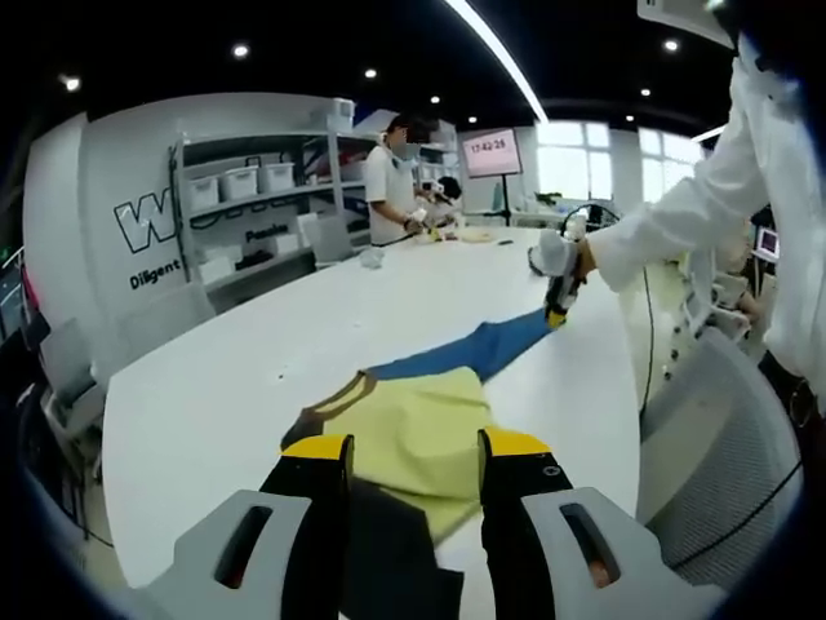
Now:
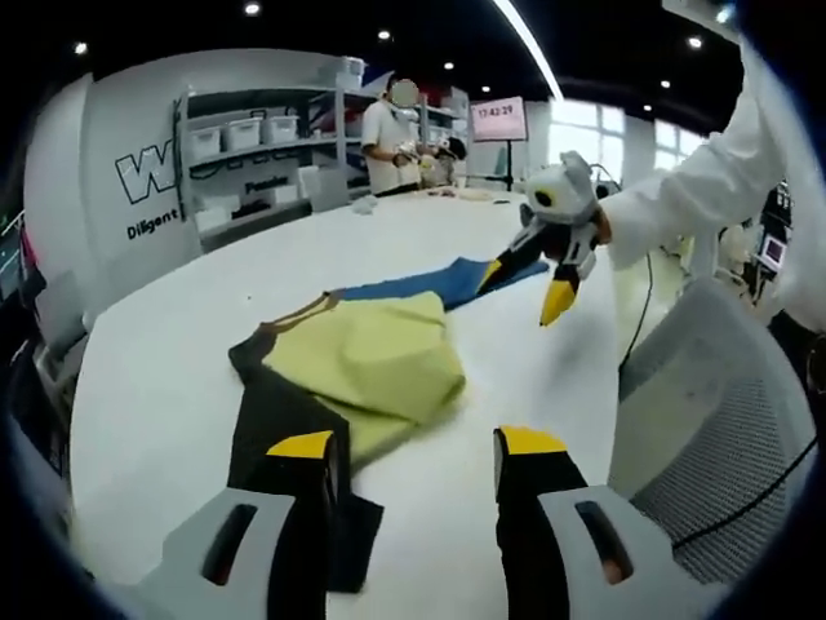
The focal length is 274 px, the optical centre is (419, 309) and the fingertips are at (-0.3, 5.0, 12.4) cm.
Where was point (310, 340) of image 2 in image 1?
[363, 431]
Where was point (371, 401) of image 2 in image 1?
[439, 490]
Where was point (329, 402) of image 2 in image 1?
[398, 492]
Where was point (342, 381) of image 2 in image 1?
[406, 472]
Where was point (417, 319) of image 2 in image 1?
[463, 403]
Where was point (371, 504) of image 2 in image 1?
[452, 572]
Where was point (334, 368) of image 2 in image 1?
[396, 460]
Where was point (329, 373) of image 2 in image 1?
[392, 465]
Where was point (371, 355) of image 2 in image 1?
[430, 447]
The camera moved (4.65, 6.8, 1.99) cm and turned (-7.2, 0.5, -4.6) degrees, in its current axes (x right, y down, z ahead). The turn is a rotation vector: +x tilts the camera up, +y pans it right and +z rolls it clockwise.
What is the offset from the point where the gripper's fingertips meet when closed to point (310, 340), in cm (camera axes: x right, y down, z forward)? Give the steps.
In image 1: (363, 431)
Lens distortion: too large to triangulate
Depth by eye ≈ 32.3 cm
Right of the camera ≈ -13.6 cm
Down from the camera ≈ 3.9 cm
Offset = (right, down, depth) - fingertips = (-13.6, 3.9, 32.3) - (-0.3, 5.0, 12.4) = (-13.3, -1.1, 19.9) cm
Between the fingers? no
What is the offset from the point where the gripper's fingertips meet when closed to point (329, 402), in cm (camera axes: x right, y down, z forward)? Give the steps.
In image 1: (398, 492)
Lens distortion: noticeable, but triangulation still works here
Without the rotation = (398, 492) rotated by (7.2, -0.5, 4.6) degrees = (385, 444)
Parallax in x = 385 - 329 = 56 px
Pixels from centre = 385 - 419 = -34 px
Depth = (focal length × move right - pixels from centre × move ahead) / parallax = (274 × 4.65 - (-34) × 1.99) / 56 = (1274.1 - (-67.66)) / 56 = 1341.76 / 56 = 24.0 cm
Right of the camera ≈ -8.5 cm
Down from the camera ≈ 8.8 cm
Offset = (right, down, depth) - fingertips = (-8.5, 8.8, 24.0) - (-0.3, 5.0, 12.4) = (-8.2, 3.8, 11.6) cm
Between the fingers? no
